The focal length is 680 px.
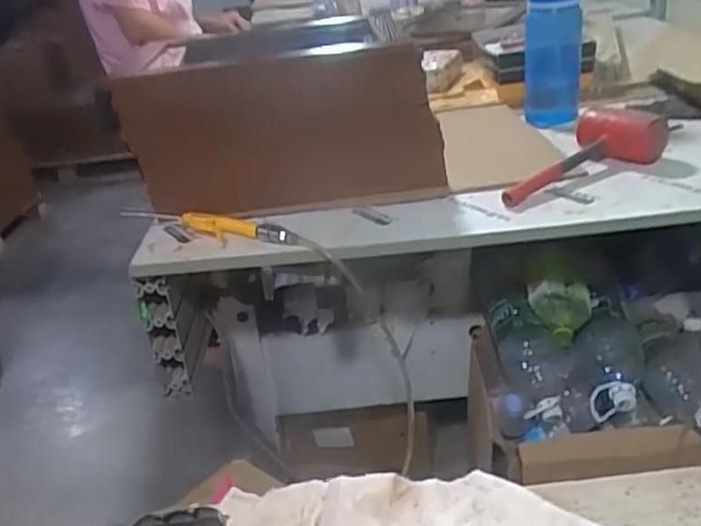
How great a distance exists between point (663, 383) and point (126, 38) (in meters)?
1.877

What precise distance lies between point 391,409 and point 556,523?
48.07 inches

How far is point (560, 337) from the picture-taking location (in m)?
1.221

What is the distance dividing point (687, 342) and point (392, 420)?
696mm

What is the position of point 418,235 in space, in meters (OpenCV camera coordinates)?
(0.107, -0.043, 1.072)

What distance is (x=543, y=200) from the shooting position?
3.566 ft

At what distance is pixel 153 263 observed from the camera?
106.0 centimetres

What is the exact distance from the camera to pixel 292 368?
1585 mm

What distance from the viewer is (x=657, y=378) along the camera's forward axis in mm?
1199

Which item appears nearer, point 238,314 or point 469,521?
point 469,521

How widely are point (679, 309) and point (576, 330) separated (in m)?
0.350

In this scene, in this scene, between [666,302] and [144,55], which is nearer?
[666,302]

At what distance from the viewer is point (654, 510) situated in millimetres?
484

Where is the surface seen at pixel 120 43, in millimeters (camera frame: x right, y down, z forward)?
(-756, -720, 2212)

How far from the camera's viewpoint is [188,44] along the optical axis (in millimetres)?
1849

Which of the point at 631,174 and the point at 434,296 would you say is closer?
the point at 631,174

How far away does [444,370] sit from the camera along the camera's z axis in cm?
152.6

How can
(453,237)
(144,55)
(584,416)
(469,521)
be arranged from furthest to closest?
(144,55)
(584,416)
(453,237)
(469,521)

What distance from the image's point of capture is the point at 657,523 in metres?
0.476

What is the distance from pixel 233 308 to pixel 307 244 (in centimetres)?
54.8

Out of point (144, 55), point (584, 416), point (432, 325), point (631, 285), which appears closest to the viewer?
point (584, 416)

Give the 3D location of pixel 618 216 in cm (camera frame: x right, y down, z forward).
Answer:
(38.4, -6.7, 99.1)

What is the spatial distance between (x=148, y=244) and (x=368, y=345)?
1.915 ft
